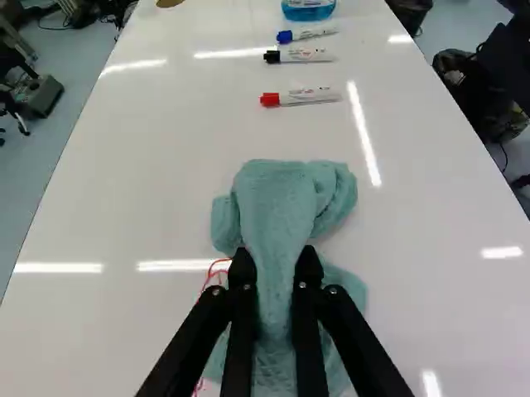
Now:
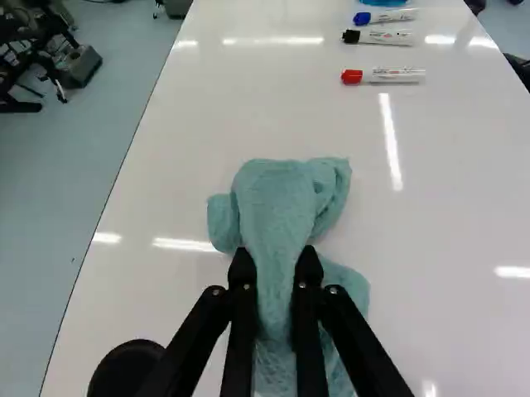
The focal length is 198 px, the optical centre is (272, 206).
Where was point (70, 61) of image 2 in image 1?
[30, 92]
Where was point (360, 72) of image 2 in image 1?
[277, 94]
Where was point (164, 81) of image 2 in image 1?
[84, 120]
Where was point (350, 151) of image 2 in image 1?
hidden
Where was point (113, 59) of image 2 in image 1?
[76, 86]
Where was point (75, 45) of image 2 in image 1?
[34, 75]
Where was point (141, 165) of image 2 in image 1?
[54, 216]
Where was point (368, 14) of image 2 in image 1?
[290, 32]
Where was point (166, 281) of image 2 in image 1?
[73, 343]
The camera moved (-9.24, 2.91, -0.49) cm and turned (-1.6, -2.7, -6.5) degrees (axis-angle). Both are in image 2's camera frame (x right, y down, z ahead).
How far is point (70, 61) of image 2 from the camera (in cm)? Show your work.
Match in image 1: (30, 92)
Lens distortion: too large to triangulate
Estimated depth ≈ 148.1 cm
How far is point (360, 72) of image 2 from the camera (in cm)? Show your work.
Match in image 1: (277, 94)
Lens distortion: small
Corrected for the turn = (277, 94) rotated by (1.6, 2.7, 6.5) degrees = (300, 88)
Parallax in x = 300 - 360 = -60 px
Pixels from centre = 300 - 272 = 28 px
Depth = (focal length × move right - pixels from centre × move ahead) / parallax = (198 × (-9.24) - 28 × (-0.49)) / (-60) = (-1829.52 - (-13.72)) / (-60) = -1815.8 / (-60) = 30.3 cm
